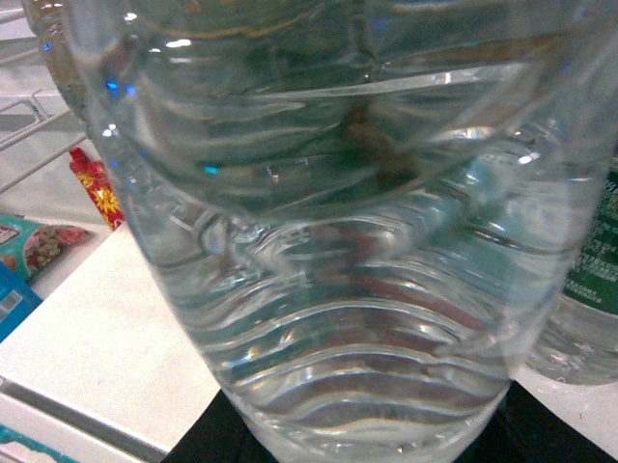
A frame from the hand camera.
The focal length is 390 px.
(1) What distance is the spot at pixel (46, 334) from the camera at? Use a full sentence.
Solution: From where the picture was taken, the spot at pixel (46, 334) is about 26.4 centimetres away.
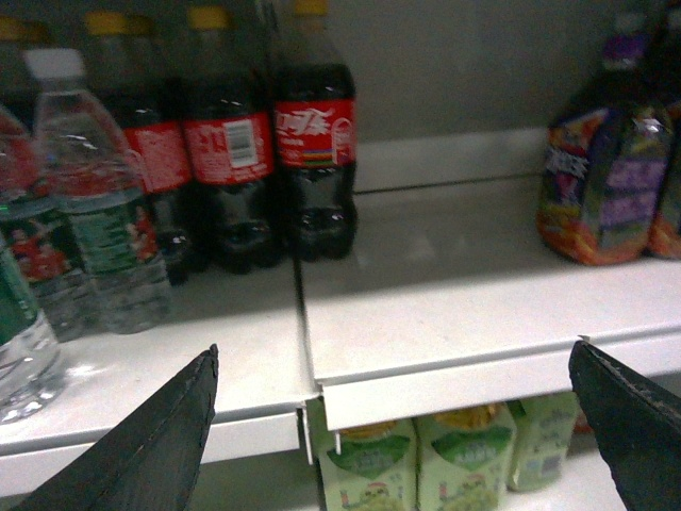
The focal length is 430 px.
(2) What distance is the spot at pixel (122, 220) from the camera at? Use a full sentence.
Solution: From where the picture was taken, the spot at pixel (122, 220) is about 32.6 centimetres away.
